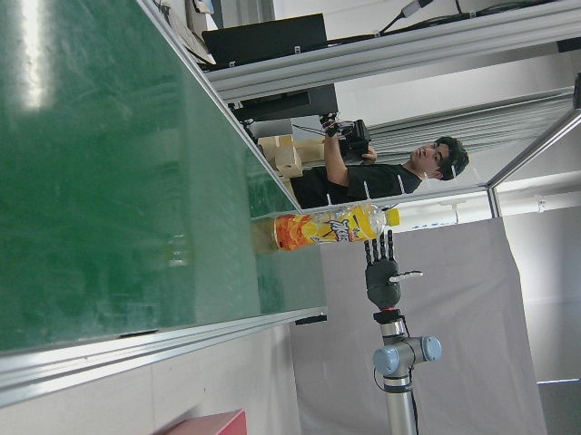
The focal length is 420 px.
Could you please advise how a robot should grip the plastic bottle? Gently around the middle, keeping it upright.
From where the camera stands, is the bottle at pixel column 330, row 227 or point column 83, row 255 closer? Answer in a sentence. Checking the bottle at pixel column 330, row 227 against point column 83, row 255, the one with less depth is point column 83, row 255.
Which is closer: point column 489, row 269, point column 152, row 282? Answer in a sentence. Comparing point column 489, row 269 with point column 152, row 282, the nearer to the camera is point column 152, row 282.
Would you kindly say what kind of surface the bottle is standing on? A shiny green tabletop.
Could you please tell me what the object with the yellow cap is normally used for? It is normally used for holding a drink.
